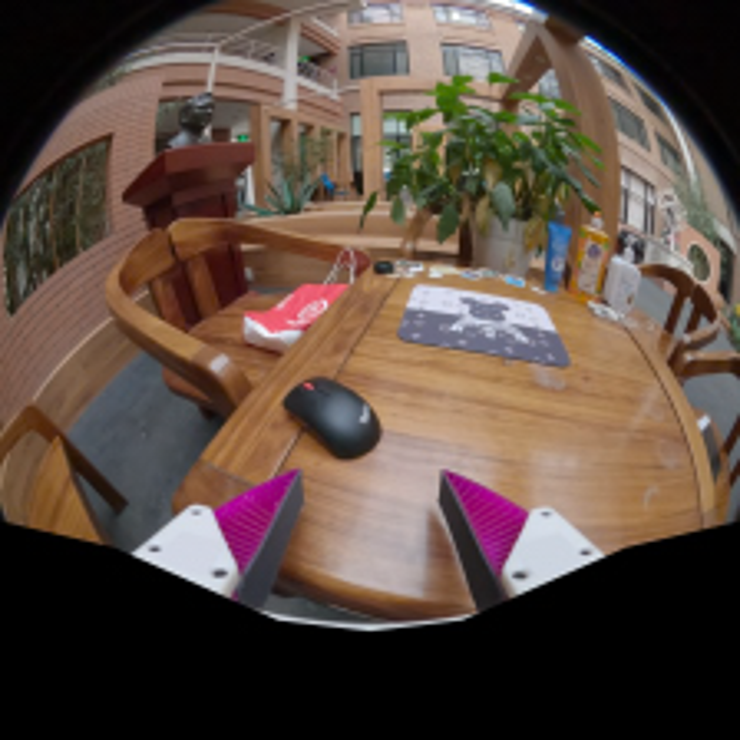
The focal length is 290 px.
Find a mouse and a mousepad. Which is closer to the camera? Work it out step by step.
Mouse: pixel (332, 411), depth: about 24.8 cm
Mousepad: pixel (437, 318), depth: about 42.6 cm
Comparison: 24.8 < 42.6
Answer: mouse
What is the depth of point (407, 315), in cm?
43.4
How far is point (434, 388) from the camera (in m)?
0.308
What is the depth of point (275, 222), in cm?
221.0
